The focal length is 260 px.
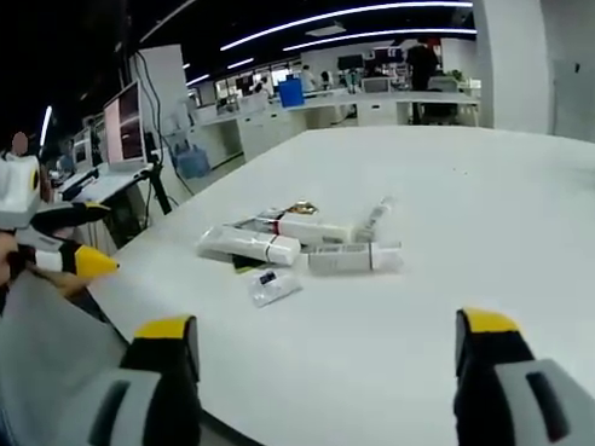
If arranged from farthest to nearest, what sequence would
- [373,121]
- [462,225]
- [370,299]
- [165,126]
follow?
[165,126] → [373,121] → [462,225] → [370,299]

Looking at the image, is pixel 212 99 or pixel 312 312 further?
pixel 212 99

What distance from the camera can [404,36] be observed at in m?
4.206

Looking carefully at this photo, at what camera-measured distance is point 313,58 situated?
4.979 meters

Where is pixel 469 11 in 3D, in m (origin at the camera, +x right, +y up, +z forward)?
(3.254, 4.124, 2.737)

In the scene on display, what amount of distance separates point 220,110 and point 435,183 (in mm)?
3811

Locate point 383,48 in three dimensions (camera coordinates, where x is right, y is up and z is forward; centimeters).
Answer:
(161.0, 339.0, 388.2)

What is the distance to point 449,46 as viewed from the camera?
12.456ft

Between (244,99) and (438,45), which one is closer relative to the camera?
(244,99)

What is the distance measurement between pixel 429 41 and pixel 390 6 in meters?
1.604

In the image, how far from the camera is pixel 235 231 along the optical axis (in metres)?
0.420

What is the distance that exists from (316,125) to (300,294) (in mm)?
3103

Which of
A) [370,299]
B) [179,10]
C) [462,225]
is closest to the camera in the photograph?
[370,299]

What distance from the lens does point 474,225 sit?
1.101 feet

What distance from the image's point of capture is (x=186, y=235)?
19.99 inches

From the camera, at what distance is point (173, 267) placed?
0.412 meters

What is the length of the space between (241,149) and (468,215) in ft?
13.115

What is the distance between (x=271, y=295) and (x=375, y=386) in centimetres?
17.2

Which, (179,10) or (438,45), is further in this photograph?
(438,45)

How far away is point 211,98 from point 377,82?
386.9cm

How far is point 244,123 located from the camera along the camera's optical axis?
9.505 ft

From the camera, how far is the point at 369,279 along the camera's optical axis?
304 millimetres

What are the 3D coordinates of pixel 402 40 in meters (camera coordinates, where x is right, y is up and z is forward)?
(2.277, 4.137, 4.291)
